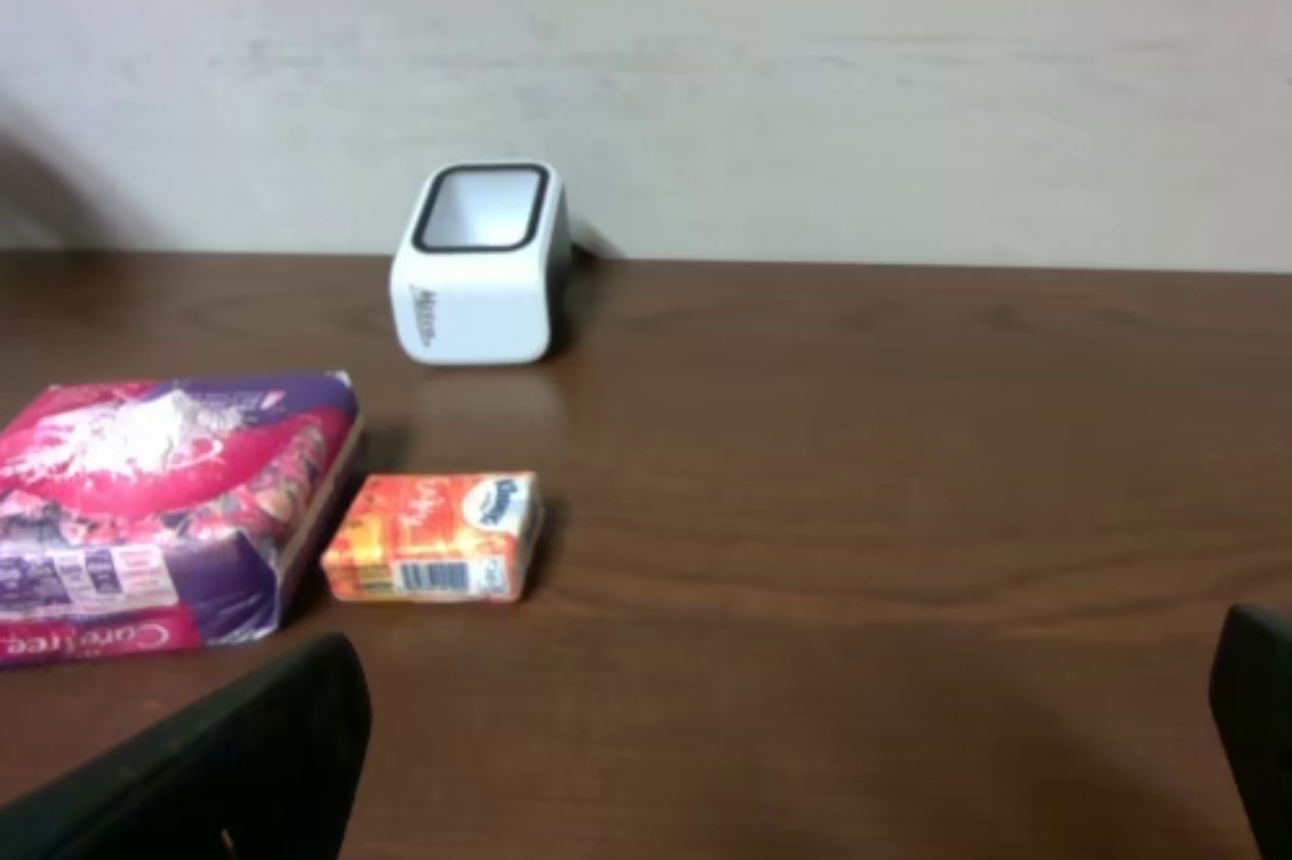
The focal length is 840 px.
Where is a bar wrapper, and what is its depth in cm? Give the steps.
Pixel: (436, 532)
Endpoints: (337, 536), (534, 536)
Size in the image = 534 - 337 = 197 px
Actual size ≈ 7.3 cm
Depth = focal length × actual size / size in the image = 840 × 7.3 / 197 = 31.1 cm
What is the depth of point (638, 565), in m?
0.344
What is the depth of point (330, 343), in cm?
51.2
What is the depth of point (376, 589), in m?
0.318
